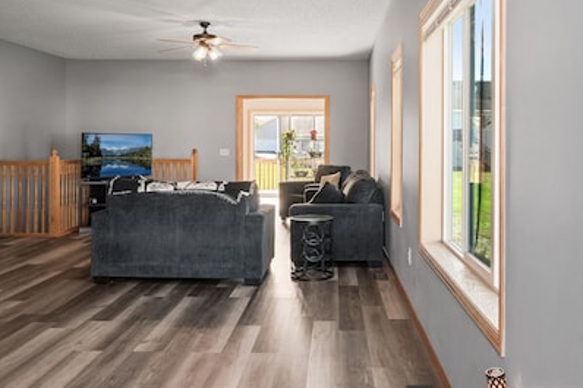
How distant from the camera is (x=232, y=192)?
585 cm

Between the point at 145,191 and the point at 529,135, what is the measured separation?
172 inches

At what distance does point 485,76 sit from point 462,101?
1.59 feet

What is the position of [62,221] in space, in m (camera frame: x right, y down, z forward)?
(-3.13, 0.37, 7.91)

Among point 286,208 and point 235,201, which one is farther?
point 286,208

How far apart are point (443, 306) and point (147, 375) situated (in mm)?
1591

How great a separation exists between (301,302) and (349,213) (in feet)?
5.14

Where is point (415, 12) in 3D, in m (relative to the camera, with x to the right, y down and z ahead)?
(0.86, -1.26, 3.93)

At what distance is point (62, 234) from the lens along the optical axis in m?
7.87

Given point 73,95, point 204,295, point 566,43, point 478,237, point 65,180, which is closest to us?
point 566,43

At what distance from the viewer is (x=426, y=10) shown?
3.32 metres

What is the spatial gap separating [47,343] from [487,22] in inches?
124

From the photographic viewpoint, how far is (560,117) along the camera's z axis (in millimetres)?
1435

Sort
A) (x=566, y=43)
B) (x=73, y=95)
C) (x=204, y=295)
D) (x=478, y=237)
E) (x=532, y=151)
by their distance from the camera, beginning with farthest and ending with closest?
(x=73, y=95) → (x=204, y=295) → (x=478, y=237) → (x=532, y=151) → (x=566, y=43)

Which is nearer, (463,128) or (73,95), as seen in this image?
(463,128)

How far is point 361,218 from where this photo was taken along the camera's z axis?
592cm

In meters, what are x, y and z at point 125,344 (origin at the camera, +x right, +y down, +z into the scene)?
(-1.02, 0.92, 3.62)

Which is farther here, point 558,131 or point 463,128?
point 463,128

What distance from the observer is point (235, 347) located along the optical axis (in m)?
3.57

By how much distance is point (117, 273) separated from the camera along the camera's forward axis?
517 centimetres

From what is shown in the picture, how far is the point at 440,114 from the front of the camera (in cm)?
359

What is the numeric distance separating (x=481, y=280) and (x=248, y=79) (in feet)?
24.0

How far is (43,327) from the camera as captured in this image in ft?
13.0
